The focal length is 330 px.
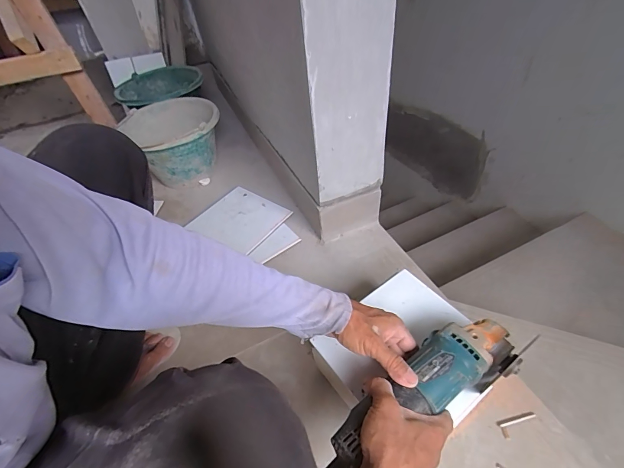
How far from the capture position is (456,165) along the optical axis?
167.5 cm

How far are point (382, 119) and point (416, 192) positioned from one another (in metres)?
1.47

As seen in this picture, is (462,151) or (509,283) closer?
(509,283)

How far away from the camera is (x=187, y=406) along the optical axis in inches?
6.51

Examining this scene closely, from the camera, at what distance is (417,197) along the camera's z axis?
1991 mm

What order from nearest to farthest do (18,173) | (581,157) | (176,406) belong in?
1. (176,406)
2. (18,173)
3. (581,157)

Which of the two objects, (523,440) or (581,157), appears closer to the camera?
(523,440)

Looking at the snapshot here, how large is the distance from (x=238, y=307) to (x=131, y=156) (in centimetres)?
22.2

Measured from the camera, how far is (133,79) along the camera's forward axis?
104.9cm

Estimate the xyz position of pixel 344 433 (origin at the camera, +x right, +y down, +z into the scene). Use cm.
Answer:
(3.2, 20.0, 33.6)

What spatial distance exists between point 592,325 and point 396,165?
134.5cm

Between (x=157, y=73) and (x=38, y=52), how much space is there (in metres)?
0.32

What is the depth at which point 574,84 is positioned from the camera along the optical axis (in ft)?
3.79

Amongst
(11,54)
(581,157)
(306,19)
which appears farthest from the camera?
(581,157)

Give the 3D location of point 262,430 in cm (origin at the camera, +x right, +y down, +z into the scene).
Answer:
(-2.5, 10.0, 17.1)

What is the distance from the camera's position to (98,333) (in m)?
0.41

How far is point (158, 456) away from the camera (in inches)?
5.92

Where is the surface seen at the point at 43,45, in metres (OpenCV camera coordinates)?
(-0.683, -0.478, 0.850)

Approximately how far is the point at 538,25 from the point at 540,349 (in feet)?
3.34

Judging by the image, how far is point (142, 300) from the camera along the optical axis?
33.1 centimetres

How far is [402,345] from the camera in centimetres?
41.6

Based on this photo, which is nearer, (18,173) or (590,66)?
(18,173)

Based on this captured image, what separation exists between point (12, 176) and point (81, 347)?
0.791 feet
